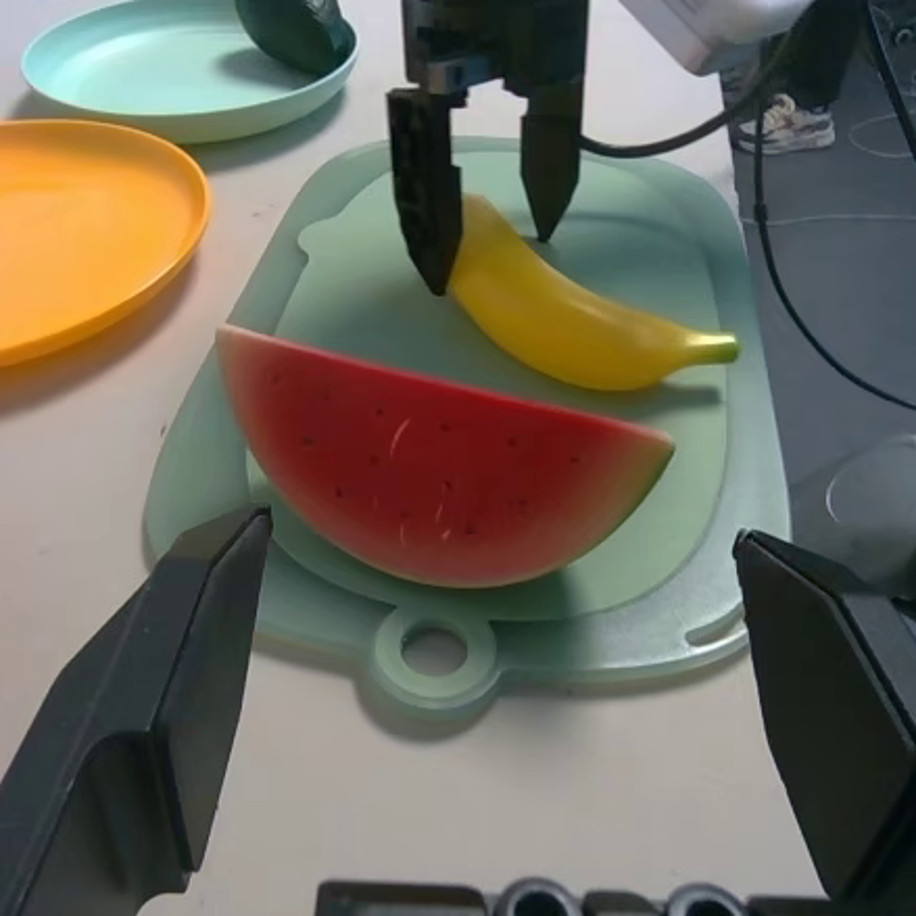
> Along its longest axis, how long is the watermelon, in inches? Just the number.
4.3
